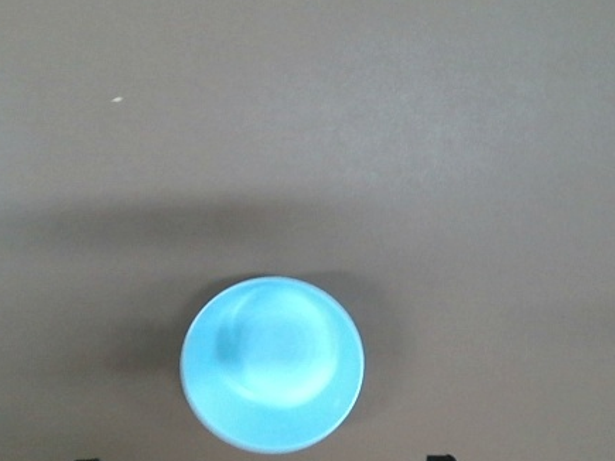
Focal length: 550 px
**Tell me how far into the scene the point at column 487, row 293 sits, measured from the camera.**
Estimated at 0.390 m.

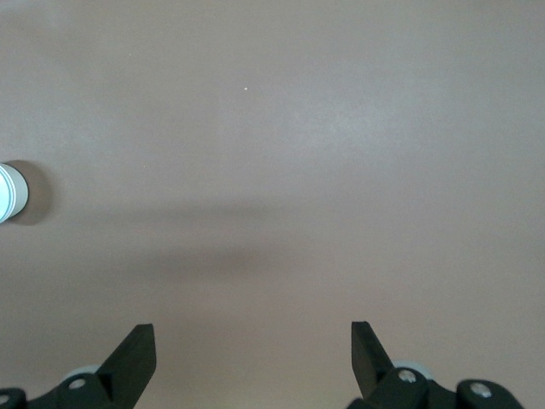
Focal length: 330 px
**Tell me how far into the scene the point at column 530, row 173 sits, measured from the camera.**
Estimated at 0.571 m.

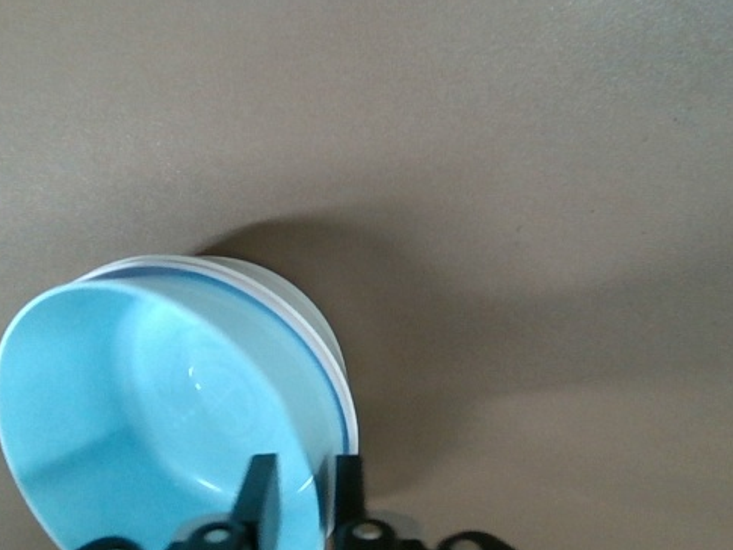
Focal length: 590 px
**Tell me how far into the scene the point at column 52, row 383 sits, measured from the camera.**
Estimated at 0.190 m.

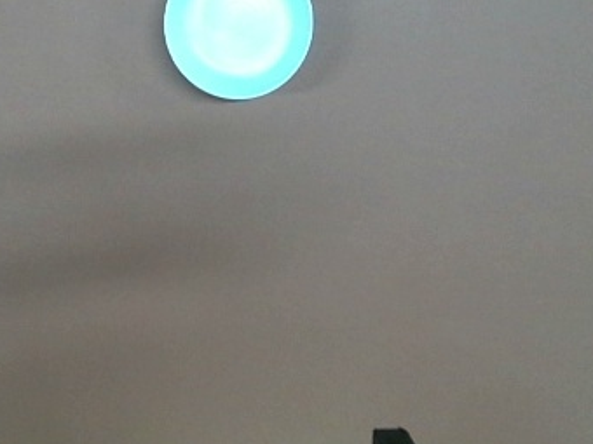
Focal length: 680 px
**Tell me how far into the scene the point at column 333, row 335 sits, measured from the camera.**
Estimated at 0.674 m.

